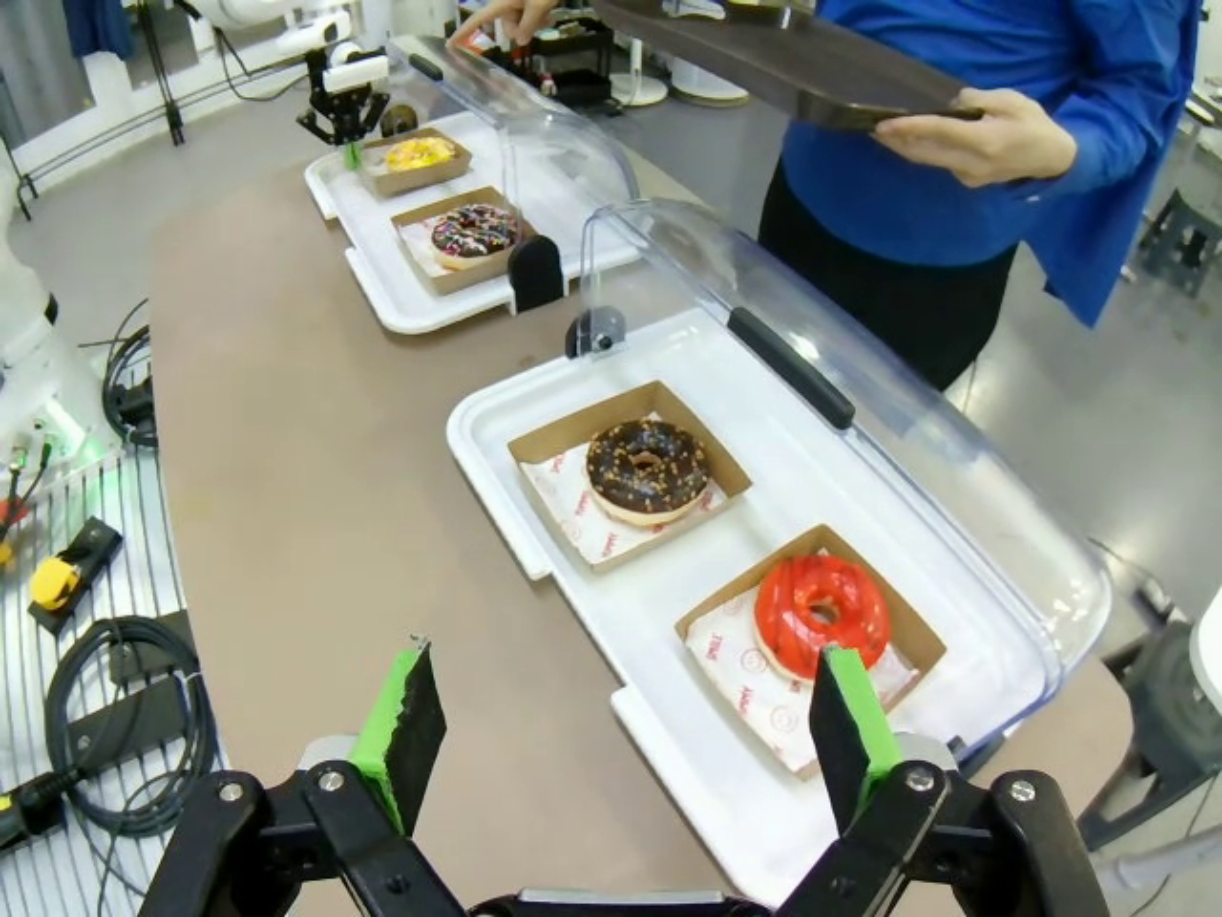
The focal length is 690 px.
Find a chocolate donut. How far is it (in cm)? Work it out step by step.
Pixel: (646, 467)
Edges: (587, 472), (709, 472)
Size in the image = 709 - 587 = 122 px
True size ≈ 9.1 cm
Depth = focal length × true size / size in the image = 690 × 9.1 / 122 = 51.5 cm
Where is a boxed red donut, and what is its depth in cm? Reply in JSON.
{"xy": [766, 696], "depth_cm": 43.3}
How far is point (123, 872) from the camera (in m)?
0.44
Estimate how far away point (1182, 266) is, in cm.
243.1
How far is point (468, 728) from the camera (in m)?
0.42
